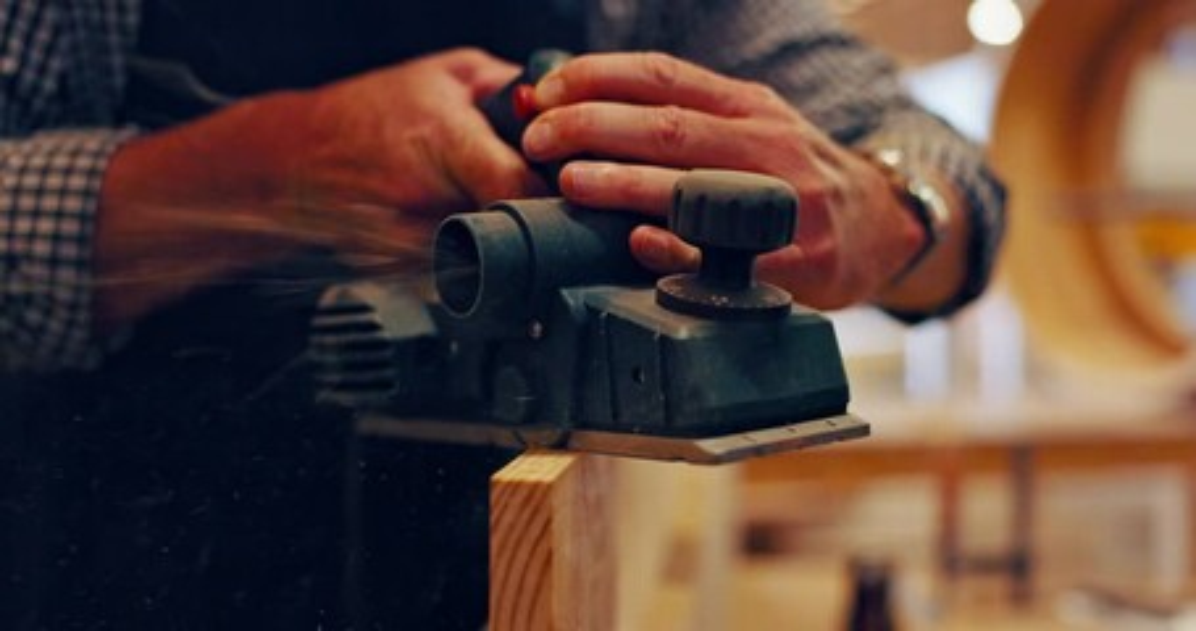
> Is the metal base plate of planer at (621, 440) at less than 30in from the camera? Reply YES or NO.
NO
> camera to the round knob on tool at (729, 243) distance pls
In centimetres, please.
97.2
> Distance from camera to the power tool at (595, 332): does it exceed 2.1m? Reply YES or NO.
NO
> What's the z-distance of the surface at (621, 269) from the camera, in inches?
40.5
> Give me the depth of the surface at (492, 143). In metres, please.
1.096
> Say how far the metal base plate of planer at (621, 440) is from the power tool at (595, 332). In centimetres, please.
5.0
